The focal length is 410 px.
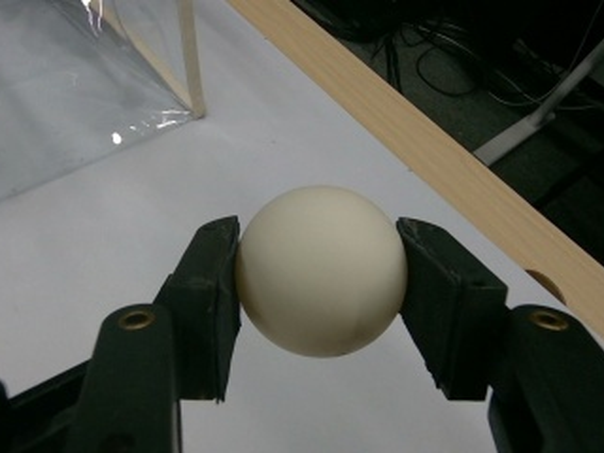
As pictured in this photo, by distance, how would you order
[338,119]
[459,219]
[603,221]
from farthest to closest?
[603,221]
[338,119]
[459,219]

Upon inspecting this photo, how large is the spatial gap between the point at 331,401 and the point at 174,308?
0.19 m

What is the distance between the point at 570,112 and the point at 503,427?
186.8 cm

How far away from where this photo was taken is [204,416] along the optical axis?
0.719 ft

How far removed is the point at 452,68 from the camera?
1588 millimetres

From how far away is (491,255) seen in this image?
0.32 metres

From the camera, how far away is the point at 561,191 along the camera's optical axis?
966 millimetres

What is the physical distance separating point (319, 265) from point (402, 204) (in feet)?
0.87

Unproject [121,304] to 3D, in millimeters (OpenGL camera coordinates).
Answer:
(-108, -47, -240)

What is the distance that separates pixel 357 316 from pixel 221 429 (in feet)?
0.57

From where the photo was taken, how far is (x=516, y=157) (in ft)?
4.56

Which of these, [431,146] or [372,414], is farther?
[431,146]

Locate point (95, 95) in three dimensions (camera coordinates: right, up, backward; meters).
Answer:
(-0.167, 0.106, -0.324)

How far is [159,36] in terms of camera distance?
30.3 cm

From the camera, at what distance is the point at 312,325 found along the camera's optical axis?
0.266 feet

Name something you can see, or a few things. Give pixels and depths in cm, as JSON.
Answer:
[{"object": "cream ball", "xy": [319, 270], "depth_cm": 8.0}]

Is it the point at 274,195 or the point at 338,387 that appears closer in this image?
the point at 338,387

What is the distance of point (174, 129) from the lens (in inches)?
12.68
